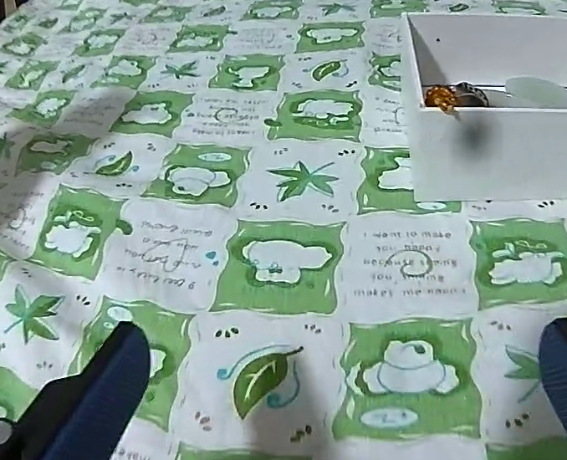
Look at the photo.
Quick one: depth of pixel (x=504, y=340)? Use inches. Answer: It's 6.2 inches away.
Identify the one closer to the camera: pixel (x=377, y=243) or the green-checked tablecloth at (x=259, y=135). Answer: The closer one is pixel (x=377, y=243).
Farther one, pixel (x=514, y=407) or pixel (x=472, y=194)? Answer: Pixel (x=472, y=194).
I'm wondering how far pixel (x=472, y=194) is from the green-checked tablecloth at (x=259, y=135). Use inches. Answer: Just about 4.3 inches.
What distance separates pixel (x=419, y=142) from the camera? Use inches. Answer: 7.4 inches.
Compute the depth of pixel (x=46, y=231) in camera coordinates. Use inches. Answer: Around 8.7 inches.
